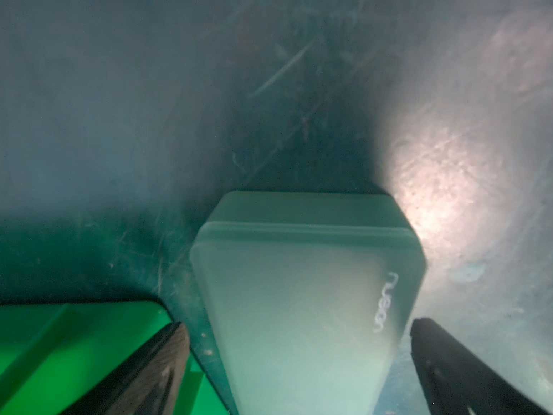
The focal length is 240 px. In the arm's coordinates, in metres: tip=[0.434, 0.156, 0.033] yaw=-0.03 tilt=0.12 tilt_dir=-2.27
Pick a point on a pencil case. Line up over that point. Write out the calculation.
Pencil case: pixel (308, 315)
Going straight down, the gripper lands at: (294, 342)
Gap right in the image ≈ 0.004 m
Gap up in the image ≈ 0.022 m
Image right, in the arm's axes = (cos(yaw), sin(yaw)) = (cos(-0.03), sin(-0.03)) = (1.000, -0.030)
Image up, in the arm's axes = (-sin(yaw), cos(yaw)) = (0.030, 1.000)
Move = gap right × image right + gap up × image up = 0.004 × (1.000, -0.030) + 0.022 × (0.030, 1.000) = (0.005, 0.022) m
Goal = tip + move = (0.434, 0.156) + (0.005, 0.022) = (0.439, 0.178) m
Distance to move = √(0.005² + 0.022²) = 0.023 m
Lined up before moving (within 0.02 m)? 0.023 ≥ 0.02, so no
